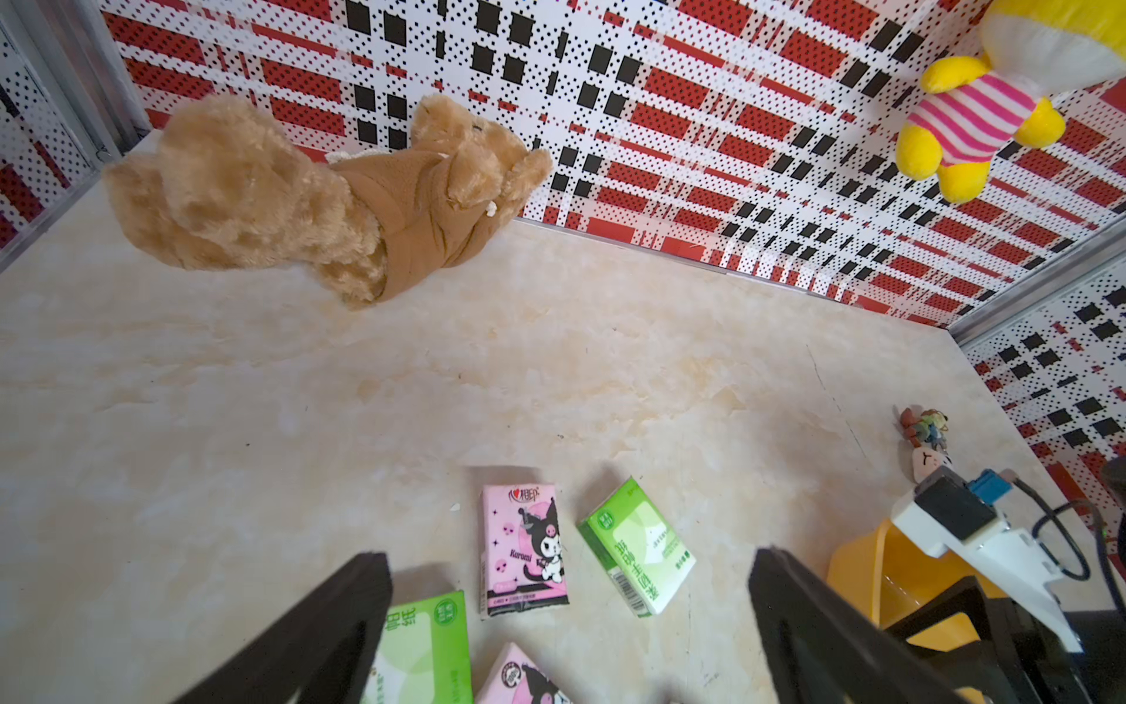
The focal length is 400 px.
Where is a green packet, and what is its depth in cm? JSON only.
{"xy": [647, 561], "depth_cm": 27.6}
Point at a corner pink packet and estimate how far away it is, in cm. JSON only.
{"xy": [522, 558], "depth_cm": 25.2}
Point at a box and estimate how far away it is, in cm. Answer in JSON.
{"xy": [525, 676], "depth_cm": 22.1}
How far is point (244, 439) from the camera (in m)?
0.265
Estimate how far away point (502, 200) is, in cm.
36.1
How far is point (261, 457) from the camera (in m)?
0.262
